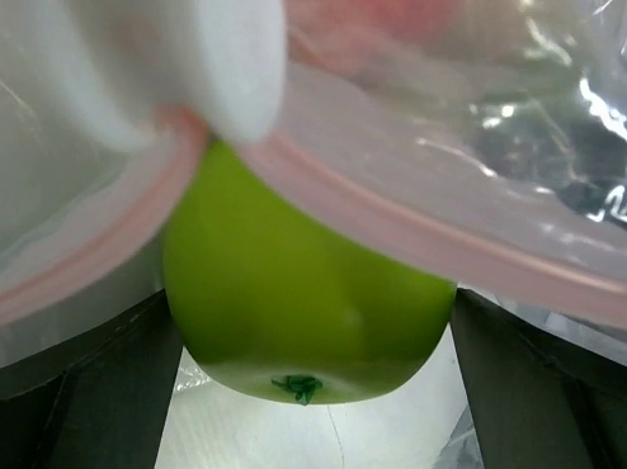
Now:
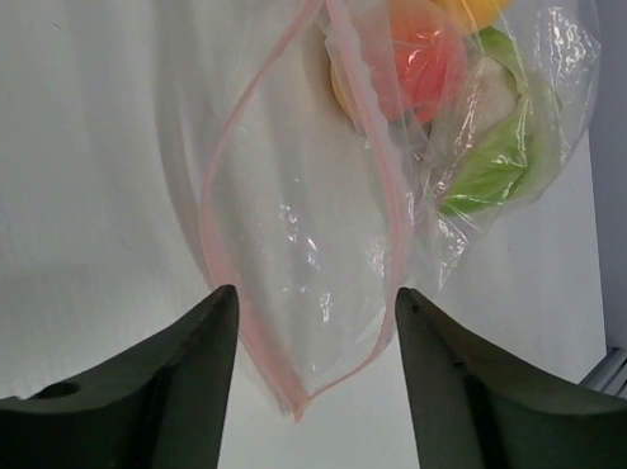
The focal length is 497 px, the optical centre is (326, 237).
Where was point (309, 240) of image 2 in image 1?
hidden
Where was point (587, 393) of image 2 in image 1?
on the gripper
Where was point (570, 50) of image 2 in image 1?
out of view
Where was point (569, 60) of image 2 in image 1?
out of view
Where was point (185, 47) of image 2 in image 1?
out of view
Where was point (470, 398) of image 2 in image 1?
on the gripper
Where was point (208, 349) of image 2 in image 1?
on the gripper
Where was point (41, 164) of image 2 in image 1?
out of view
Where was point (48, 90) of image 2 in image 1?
out of view
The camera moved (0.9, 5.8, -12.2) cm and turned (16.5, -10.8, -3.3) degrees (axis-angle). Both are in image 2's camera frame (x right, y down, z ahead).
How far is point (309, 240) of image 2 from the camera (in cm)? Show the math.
Same point in image 1: hidden, so can't triangulate
Estimated depth ≈ 28.7 cm
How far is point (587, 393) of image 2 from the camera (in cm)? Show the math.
Same point in image 1: it moves with the camera, so can't triangulate
Estimated depth ≈ 7.5 cm
